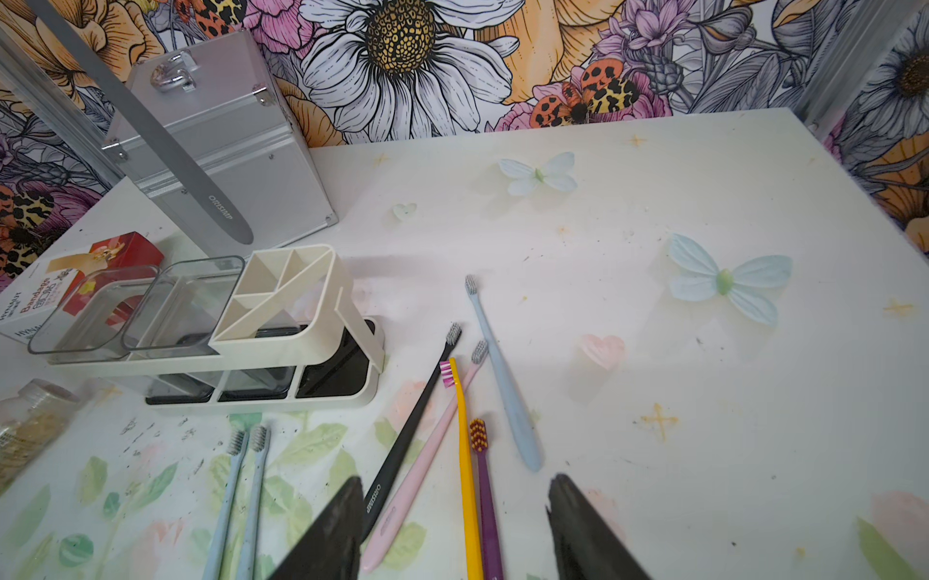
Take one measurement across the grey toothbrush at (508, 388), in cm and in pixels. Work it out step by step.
Real size ~ 18.7 cm
Edge pixels: (473, 277), (535, 471)
Apparent size = sqrt((535 - 473)**2 + (471 - 277)**2) = 204 px
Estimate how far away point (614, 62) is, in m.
0.454
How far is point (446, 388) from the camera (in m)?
0.295
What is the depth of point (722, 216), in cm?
36.2
